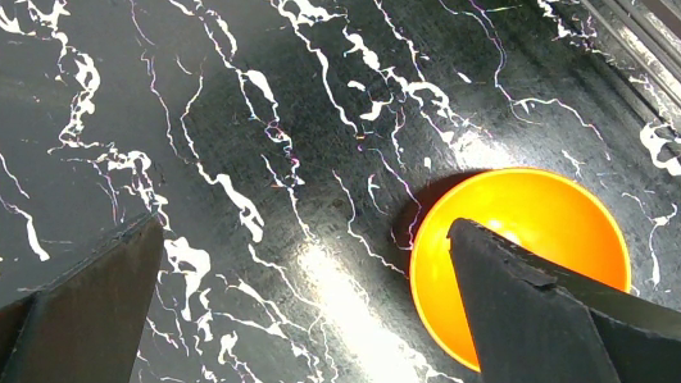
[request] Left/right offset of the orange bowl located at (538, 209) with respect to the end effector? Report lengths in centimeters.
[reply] Right 13.1 cm.
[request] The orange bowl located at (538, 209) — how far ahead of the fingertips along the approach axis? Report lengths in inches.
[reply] 3.3 in.
